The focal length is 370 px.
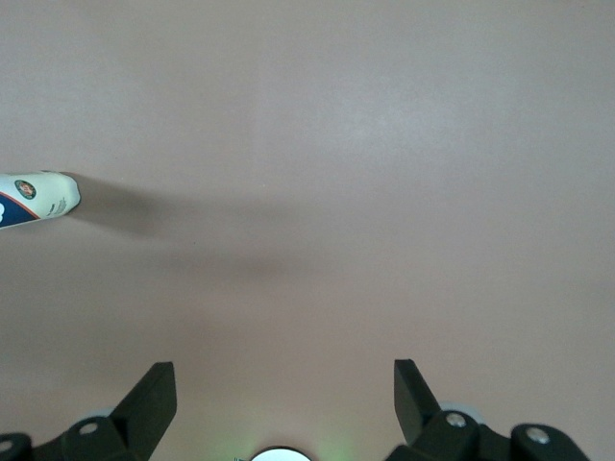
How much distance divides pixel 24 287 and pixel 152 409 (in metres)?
0.699

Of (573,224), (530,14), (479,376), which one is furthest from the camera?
(479,376)

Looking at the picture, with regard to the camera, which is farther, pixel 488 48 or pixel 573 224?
pixel 573 224

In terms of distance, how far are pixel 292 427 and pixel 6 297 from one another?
57.3 cm

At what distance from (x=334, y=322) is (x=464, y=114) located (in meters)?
0.402

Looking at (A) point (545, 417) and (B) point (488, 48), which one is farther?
(A) point (545, 417)

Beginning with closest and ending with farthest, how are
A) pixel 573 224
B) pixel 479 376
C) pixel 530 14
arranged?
pixel 530 14 → pixel 573 224 → pixel 479 376

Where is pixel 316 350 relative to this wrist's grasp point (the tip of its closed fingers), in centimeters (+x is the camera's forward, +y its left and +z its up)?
(50.2, -2.3, -15.2)

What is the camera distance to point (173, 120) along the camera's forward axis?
59.1cm

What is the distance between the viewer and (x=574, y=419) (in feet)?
2.229

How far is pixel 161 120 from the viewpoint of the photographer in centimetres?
59.1

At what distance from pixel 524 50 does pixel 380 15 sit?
0.224 metres

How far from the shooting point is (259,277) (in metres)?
0.640

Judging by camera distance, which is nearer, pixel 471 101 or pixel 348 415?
pixel 471 101

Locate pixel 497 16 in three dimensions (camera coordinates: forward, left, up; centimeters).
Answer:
(54.8, -27.9, 32.1)

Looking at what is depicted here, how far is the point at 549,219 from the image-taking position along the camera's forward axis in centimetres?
60.7

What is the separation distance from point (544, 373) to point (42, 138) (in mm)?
952

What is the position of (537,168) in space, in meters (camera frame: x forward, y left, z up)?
(0.591, -0.365, 0.102)

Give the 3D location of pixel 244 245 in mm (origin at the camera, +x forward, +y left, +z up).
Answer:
(629, 110, -23)

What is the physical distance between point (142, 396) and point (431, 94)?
0.578 m

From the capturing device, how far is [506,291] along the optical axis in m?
0.633

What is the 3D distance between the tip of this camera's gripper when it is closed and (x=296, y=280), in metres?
0.477

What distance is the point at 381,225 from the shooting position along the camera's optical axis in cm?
61.6

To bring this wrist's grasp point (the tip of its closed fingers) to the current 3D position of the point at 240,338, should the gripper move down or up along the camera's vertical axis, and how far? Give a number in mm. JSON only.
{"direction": "down", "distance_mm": 131}

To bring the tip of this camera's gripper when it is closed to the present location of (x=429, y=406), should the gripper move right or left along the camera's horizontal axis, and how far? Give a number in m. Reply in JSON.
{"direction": "right", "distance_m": 0.048}

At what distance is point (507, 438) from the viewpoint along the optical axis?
4.08 inches

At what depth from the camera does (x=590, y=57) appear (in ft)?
1.821
